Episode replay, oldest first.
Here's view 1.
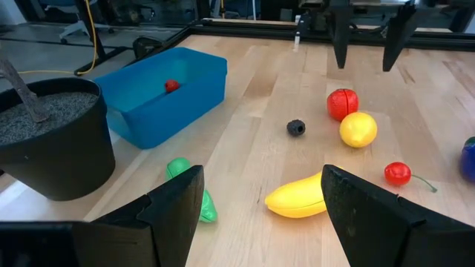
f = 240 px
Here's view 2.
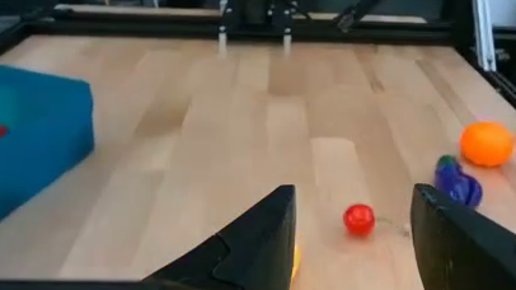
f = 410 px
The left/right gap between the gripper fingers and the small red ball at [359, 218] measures two centimetres to the right.
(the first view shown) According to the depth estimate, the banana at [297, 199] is twenty-two centimetres from the camera.
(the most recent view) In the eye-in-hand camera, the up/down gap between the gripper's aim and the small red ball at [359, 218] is eleven centimetres down.
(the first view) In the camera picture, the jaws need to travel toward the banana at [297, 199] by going down.
